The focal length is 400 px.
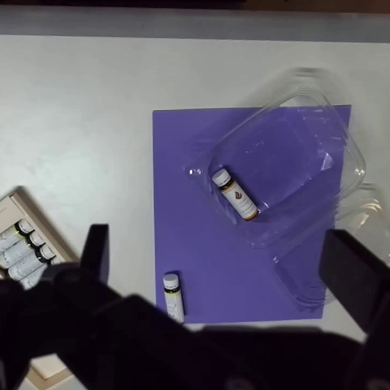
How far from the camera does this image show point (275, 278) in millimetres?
621

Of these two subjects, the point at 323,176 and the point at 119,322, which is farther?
the point at 323,176

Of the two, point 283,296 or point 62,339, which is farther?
point 283,296

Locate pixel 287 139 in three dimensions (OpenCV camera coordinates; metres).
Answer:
(0.122, -0.074, 0.555)

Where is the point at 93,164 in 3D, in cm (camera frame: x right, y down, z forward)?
(-13.9, -4.2, 52.7)

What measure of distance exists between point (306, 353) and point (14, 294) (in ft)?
0.239

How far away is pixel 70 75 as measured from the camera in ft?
1.599

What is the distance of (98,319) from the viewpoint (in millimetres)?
91

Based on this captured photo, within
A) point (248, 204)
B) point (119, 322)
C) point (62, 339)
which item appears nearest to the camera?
point (119, 322)

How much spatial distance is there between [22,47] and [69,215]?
0.748 ft

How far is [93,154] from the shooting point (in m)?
0.523

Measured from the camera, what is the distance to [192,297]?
61.2 cm

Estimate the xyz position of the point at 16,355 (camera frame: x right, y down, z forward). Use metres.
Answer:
(-0.050, 0.045, 0.105)

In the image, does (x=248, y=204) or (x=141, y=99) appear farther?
(x=248, y=204)

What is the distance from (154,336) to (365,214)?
0.582m

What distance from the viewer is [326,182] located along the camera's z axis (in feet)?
1.910

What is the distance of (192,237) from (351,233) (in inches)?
9.16

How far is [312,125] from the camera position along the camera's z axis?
1.818ft

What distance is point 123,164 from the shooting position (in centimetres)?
53.3

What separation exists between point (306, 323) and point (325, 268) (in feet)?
1.747

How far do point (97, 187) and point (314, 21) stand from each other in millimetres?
347

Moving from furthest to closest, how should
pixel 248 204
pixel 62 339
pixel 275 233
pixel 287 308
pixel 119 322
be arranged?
pixel 287 308, pixel 275 233, pixel 248 204, pixel 62 339, pixel 119 322

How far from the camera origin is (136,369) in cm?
9.3
